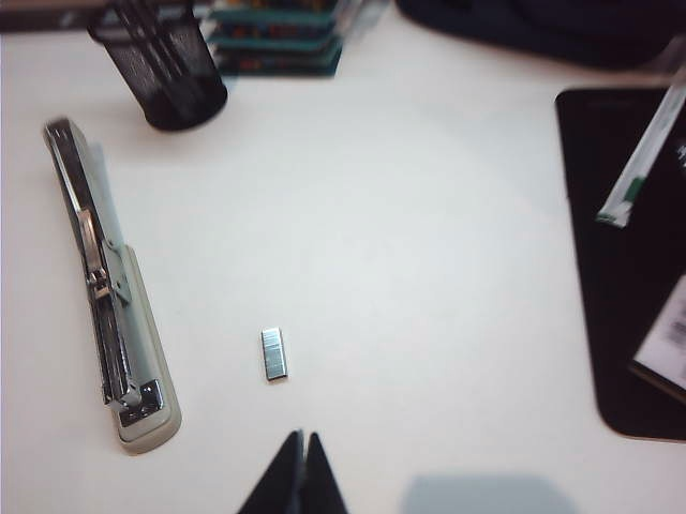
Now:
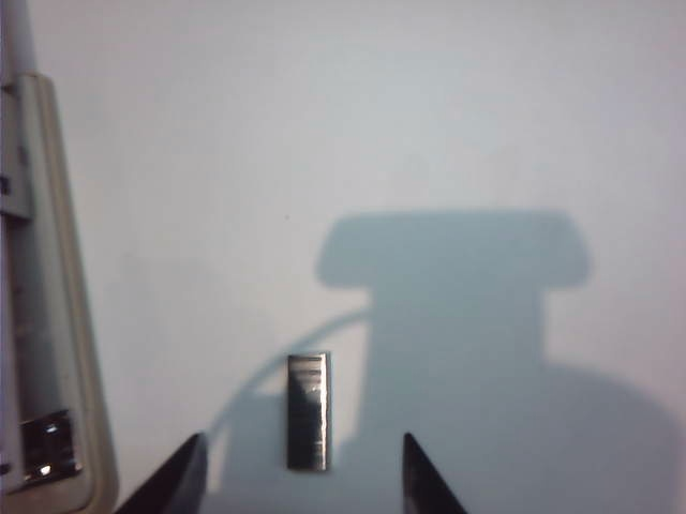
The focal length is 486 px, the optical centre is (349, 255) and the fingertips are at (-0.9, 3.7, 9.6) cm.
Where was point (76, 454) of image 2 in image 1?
[161, 398]
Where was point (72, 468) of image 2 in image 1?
[159, 405]
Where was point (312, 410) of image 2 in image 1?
[275, 351]
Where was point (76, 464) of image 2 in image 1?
[161, 403]
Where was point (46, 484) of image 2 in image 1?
[146, 416]
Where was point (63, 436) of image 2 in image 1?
[154, 391]
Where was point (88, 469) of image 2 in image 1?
[167, 405]
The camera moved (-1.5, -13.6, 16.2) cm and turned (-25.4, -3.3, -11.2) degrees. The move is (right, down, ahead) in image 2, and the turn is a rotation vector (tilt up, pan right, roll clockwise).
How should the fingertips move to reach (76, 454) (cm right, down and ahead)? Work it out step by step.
In image 1: (161, 398)
Lens distortion: small
Corrected for the turn = (161, 398) rotated by (25.4, 3.3, 11.2) degrees = (193, 143)
Disparity in y = 143 − 454 = -311 px
Pixels from centre = 143 − 255 = -112 px
Depth = (focal length × move down − pixels from centre × move ahead) ÷ disparity = (486 × (-13.6) − (-112) × 16.2) ÷ (-311) = (-6609.6 − (-1814.4)) ÷ (-311) = -4795.2 ÷ (-311) = 15.4 cm
Right of the camera = (x − centre x) × depth ÷ focal length = (76 − 349) × 15.4 ÷ 486 = -8.7 cm
Down from the camera = (y − centre y) × depth ÷ focal length = (454 − 255) × 15.4 ÷ 486 = 6.3 cm
Offset = (right, down, depth) − fingertips = (-8.7, 6.3, 15.4) − (-0.9, 3.7, 9.6) = (-7.8, 2.6, 5.8) cm
Between the fingers? no
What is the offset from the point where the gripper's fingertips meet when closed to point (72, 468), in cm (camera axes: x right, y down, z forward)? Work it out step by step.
In image 1: (159, 405)
Lens distortion: small
Corrected for the turn = (159, 405) rotated by (25.4, 3.3, 11.2) degrees = (190, 150)
Disparity in y = 150 − 468 = -318 px
Pixels from centre = 150 − 255 = -105 px
Depth = (focal length × move down − pixels from centre × move ahead) ÷ disparity = (486 × (-13.6) − (-105) × 16.2) ÷ (-318) = (-6609.6 − (-1701)) ÷ (-318) = -4908.6 ÷ (-318) = 15.4 cm
Right of the camera = (x − centre x) × depth ÷ focal length = (72 − 349) × 15.4 ÷ 486 = -8.8 cm
Down from the camera = (y − centre y) × depth ÷ focal length = (468 − 255) × 15.4 ÷ 486 = 6.7 cm
Offset = (right, down, depth) − fingertips = (-8.8, 6.7, 15.4) − (-0.9, 3.7, 9.6) = (-7.9, 3.0, 5.8) cm
Between the fingers? no
